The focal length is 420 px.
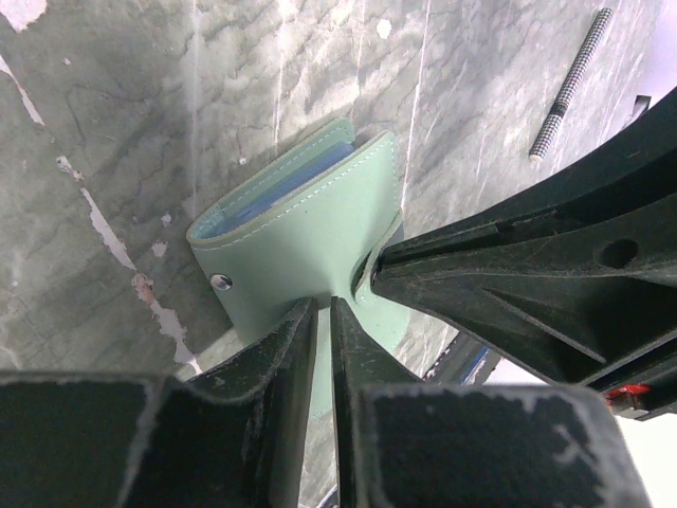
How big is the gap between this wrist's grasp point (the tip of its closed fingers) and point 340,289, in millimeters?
9

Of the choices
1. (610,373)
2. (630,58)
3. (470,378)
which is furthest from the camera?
(630,58)

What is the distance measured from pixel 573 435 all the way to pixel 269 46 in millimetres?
122

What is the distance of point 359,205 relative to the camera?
14.4 cm

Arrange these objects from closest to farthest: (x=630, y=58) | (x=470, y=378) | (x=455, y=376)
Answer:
(x=455, y=376) → (x=470, y=378) → (x=630, y=58)

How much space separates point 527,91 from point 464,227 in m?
0.172

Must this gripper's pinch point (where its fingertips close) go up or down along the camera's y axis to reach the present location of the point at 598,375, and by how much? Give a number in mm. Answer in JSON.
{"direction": "down", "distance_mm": 21}

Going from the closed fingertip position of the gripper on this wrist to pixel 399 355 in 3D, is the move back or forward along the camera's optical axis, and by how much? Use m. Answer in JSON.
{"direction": "forward", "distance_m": 0.103}

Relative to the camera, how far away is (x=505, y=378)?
46.4 centimetres

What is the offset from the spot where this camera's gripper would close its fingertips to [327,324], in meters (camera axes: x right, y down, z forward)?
(-0.005, 0.007, 0.010)

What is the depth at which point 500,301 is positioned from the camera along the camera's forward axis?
0.139 metres

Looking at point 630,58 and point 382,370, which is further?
point 630,58

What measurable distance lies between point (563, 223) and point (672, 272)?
0.109ft

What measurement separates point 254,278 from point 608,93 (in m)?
0.444

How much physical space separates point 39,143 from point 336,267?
0.302 ft

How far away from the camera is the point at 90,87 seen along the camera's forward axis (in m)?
0.091

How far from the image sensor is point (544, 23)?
248 millimetres

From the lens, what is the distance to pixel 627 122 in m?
0.526

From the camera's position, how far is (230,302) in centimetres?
12.9

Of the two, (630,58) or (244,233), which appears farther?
(630,58)

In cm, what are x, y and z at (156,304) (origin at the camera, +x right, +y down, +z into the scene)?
(-5.3, 1.4, 12.1)

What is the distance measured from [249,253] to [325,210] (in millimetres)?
29

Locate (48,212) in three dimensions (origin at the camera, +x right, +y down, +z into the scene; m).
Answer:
(-0.066, -0.010, 0.093)

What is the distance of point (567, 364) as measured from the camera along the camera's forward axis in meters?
0.148

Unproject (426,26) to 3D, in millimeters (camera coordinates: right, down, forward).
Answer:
(37, -94, 169)

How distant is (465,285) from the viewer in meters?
0.141
